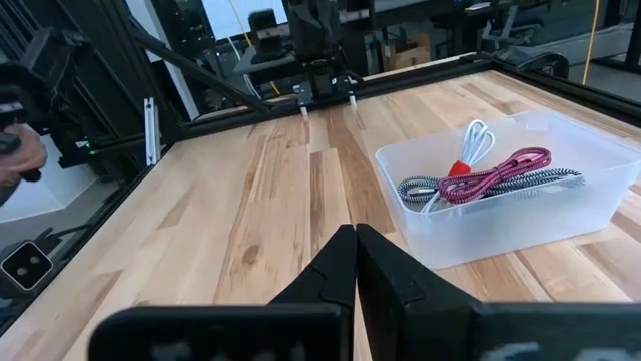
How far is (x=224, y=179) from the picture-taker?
51.8 centimetres

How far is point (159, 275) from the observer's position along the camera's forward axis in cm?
34.9

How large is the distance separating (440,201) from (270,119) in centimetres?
50.4

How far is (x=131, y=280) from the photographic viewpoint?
1.158 ft

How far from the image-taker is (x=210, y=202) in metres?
0.464

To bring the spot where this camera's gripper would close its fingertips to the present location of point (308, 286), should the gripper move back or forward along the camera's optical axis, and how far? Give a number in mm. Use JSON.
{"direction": "back", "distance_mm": 45}

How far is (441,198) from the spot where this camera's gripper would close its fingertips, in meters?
0.217

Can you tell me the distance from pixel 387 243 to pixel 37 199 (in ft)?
11.309

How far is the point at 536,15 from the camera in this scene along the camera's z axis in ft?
9.932

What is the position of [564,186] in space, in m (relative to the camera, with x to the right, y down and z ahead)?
(0.173, 0.004, 0.235)

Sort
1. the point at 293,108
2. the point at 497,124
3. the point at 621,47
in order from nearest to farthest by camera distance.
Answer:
the point at 497,124 → the point at 293,108 → the point at 621,47

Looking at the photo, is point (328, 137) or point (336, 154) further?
point (328, 137)

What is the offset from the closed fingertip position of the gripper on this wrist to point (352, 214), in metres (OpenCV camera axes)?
(0.017, 0.020, 0.261)

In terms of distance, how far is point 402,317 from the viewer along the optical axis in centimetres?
5.9

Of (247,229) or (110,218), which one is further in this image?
(110,218)

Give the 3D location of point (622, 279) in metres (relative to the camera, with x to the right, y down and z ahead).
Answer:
(0.214, 0.072, 0.233)

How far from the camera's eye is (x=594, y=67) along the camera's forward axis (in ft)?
9.112

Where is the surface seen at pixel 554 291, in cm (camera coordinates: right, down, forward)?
(16.7, 8.2, 23.6)

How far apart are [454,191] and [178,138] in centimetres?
64.9

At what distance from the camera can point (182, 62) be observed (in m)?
0.660

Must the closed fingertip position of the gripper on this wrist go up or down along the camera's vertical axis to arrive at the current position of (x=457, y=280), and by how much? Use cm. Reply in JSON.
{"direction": "down", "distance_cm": 6.3}

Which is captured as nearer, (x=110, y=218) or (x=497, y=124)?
(x=497, y=124)

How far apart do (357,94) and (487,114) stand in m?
0.289

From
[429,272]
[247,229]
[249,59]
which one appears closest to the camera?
[429,272]

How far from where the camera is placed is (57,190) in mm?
2627

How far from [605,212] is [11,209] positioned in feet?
11.977

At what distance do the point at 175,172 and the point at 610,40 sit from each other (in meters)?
4.005
